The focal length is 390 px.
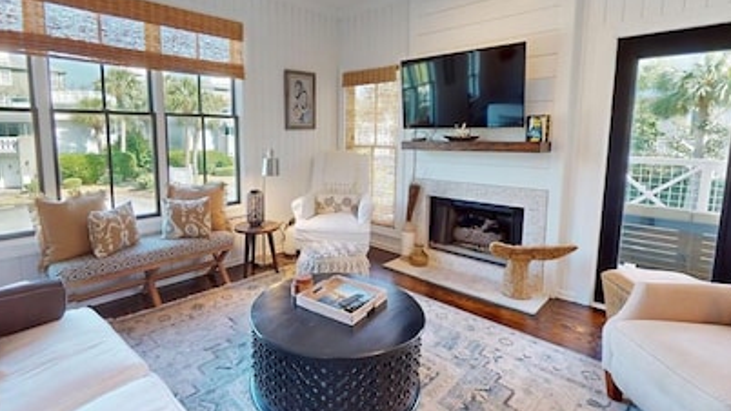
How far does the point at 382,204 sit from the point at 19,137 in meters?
3.36

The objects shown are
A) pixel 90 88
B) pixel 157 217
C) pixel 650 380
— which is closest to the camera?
pixel 650 380

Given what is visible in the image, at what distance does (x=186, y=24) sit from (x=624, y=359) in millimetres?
3575

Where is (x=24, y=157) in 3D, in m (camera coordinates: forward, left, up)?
(2.46, 2.40, 0.34)

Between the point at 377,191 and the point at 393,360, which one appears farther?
the point at 377,191

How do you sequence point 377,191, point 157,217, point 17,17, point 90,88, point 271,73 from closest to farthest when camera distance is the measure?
point 17,17 → point 90,88 → point 157,217 → point 271,73 → point 377,191

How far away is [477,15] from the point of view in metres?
3.42

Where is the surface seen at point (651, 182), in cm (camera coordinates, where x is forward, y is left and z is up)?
(304, -197, 19)

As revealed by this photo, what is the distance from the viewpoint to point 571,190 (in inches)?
129

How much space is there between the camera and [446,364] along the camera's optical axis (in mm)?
2376

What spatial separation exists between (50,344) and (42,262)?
4.06ft

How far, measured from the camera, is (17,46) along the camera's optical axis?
2230 millimetres

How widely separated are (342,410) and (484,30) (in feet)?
10.2

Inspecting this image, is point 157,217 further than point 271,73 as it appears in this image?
No

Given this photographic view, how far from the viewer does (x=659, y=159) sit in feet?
9.77

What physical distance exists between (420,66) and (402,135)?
2.50 ft

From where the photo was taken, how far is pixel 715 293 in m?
2.02

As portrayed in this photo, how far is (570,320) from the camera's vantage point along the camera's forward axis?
3.01m

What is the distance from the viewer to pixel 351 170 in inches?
166

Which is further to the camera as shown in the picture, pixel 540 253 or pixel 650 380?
pixel 540 253

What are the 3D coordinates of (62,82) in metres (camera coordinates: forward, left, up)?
(2.54, 2.21, 0.90)

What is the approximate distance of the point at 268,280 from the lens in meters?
3.44

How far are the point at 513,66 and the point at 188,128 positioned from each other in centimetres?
278
